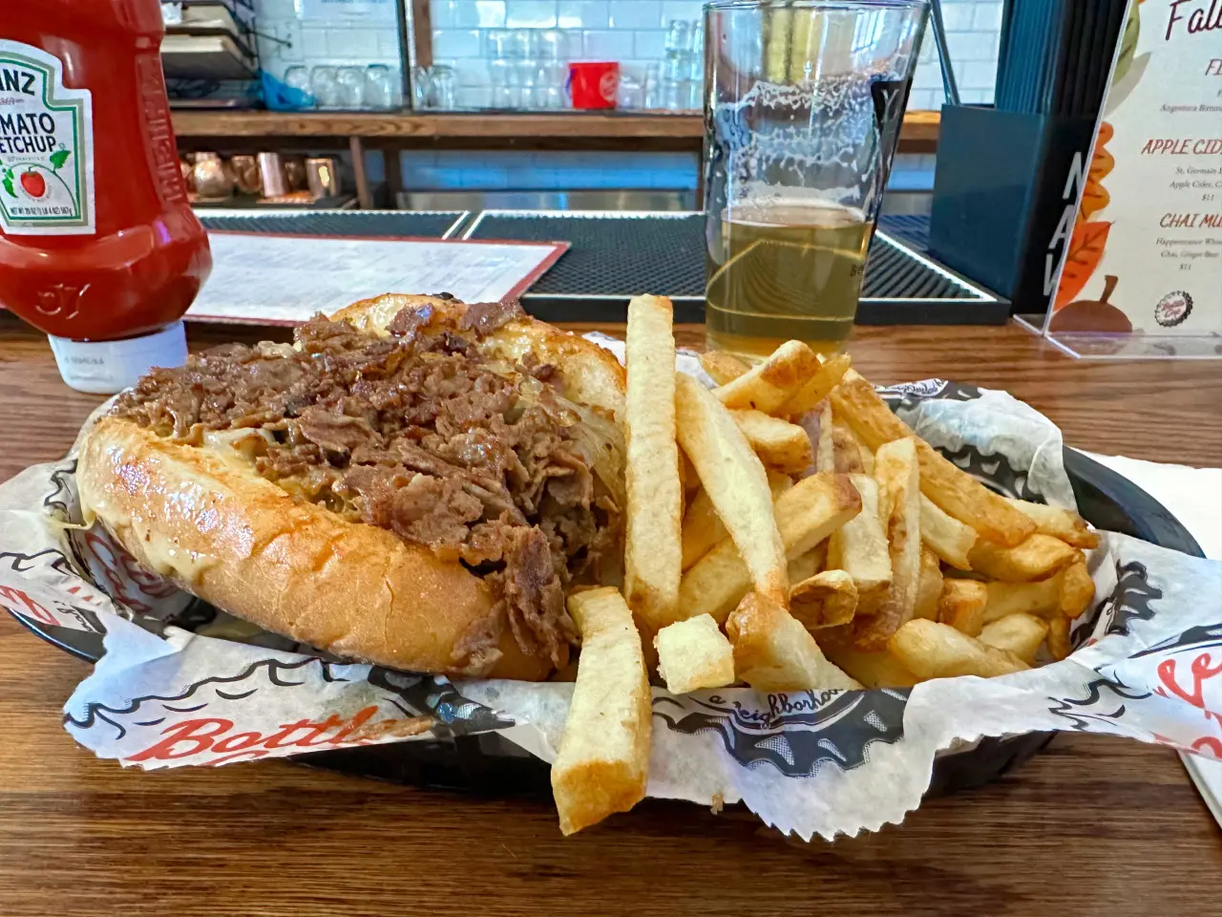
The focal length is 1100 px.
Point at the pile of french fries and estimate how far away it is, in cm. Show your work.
Position in the image: (794, 557)
Opposite edges: (571, 597), (1073, 512)
Apparent size = √((1073 - 571)² + (597 - 512)²) = 509 px
Physical size ≈ 11.3 cm
Distance from the camera = focal length × physical size / apparent size = 1100 × 11.3 / 509 = 24.4 cm
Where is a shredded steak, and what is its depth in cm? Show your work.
Position in the image: (414, 450)
Opposite edges: (195, 354), (609, 545)
Apparent size = √((609 - 195)² + (545 - 354)²) = 456 px
Physical size ≈ 10.7 cm
Distance from the camera = focal length × physical size / apparent size = 1100 × 10.7 / 456 = 25.8 cm
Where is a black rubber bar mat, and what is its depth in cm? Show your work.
Position in the image: (679, 269)
Opposite edges: (462, 236), (1008, 306)
Apparent size = √((1008 - 462)² + (306 - 236)²) = 550 px
Physical size ≈ 26.4 cm
Distance from the camera = focal length × physical size / apparent size = 1100 × 26.4 / 550 = 52.8 cm
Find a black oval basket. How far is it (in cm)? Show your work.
Position in the image: (531, 774)
Opposite edges: (43, 637), (1198, 551)
Apparent size = √((1198 - 43)² + (637 - 551)²) = 1158 px
Physical size ≈ 22.6 cm
Distance from the camera = focal length × physical size / apparent size = 1100 × 22.6 / 1158 = 21.5 cm
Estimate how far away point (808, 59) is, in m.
0.362
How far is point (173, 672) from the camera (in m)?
0.219
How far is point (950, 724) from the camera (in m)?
0.201
